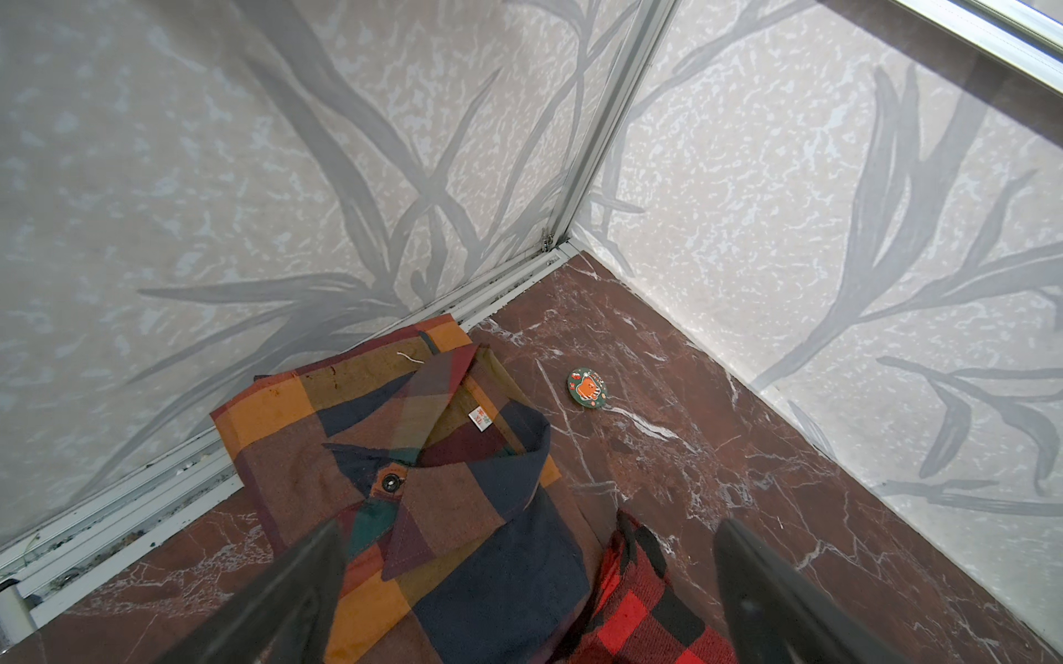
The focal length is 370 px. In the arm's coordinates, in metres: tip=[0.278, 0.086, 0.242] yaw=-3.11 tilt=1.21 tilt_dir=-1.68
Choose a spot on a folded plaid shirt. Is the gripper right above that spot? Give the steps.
Folded plaid shirt: pixel (460, 499)
Spot straight below the gripper: (411, 630)
Gap right in the image ≈ 0.018 m
Gap up in the image ≈ 0.068 m
Image right, in the arm's axes = (cos(yaw), sin(yaw)) = (cos(-3.11), sin(-3.11)) = (-1.000, -0.032)
Image up, in the arm's axes = (-sin(yaw), cos(yaw)) = (0.032, -1.000)
Move = gap right × image right + gap up × image up = 0.018 × (-1.000, -0.032) + 0.068 × (0.032, -1.000) = (-0.016, -0.069) m
Goal = tip + move = (0.278, 0.086) + (-0.016, -0.069) = (0.262, 0.017) m
Length of the move = √((-0.016)² + (-0.069)²) = 0.071 m
Lined up (within 0.02 m)? 0.071 ≥ 0.02, so no
